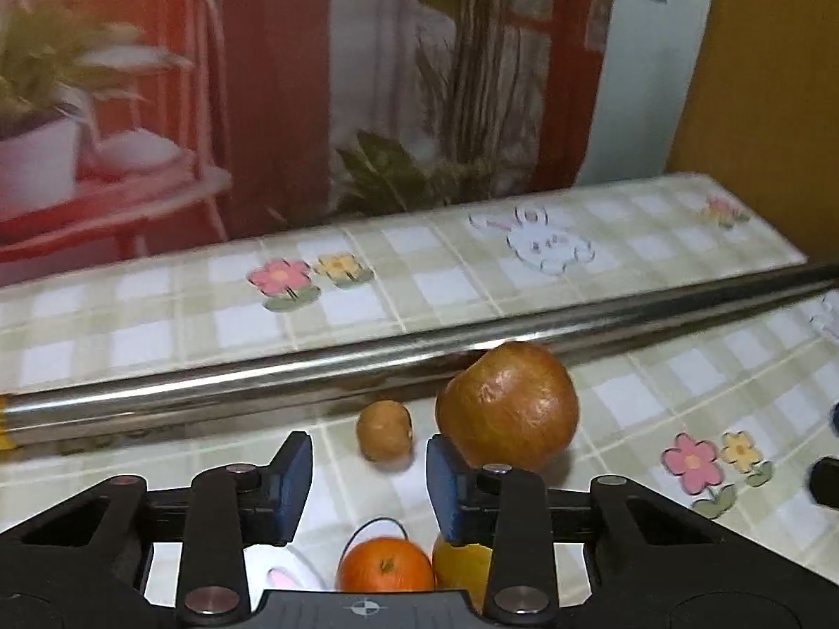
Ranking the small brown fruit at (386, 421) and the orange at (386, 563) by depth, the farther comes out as the small brown fruit.
